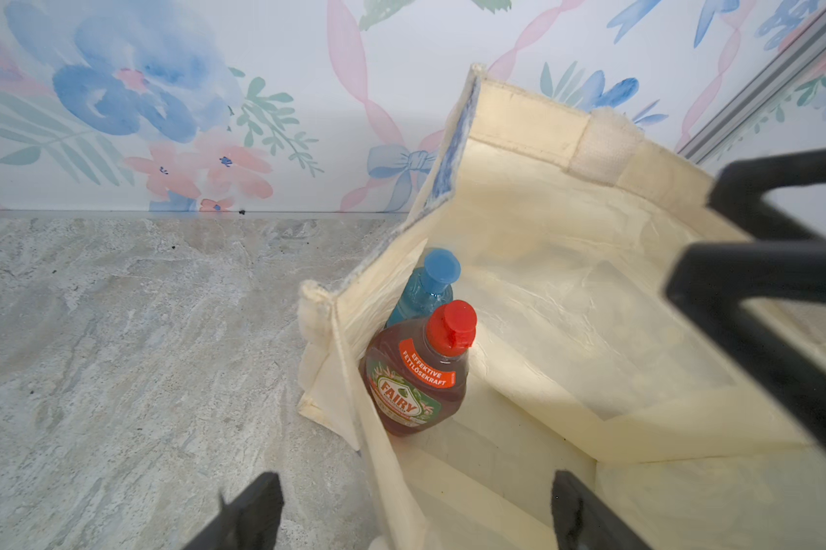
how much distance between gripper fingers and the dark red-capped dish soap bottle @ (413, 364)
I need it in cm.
roughly 13.0 cm
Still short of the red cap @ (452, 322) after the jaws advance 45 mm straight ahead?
yes
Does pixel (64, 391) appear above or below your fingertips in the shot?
above
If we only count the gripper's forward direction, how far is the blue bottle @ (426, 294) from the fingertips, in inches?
roughly 7.1 in
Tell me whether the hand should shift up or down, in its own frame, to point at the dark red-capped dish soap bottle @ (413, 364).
down
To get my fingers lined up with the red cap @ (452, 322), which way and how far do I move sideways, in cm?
right by 2.0 cm
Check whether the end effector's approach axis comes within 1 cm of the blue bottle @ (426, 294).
no
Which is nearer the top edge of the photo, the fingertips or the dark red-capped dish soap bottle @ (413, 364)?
the dark red-capped dish soap bottle @ (413, 364)
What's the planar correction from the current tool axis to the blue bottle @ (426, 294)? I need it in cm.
right by 0.7 cm, then down by 3.1 cm
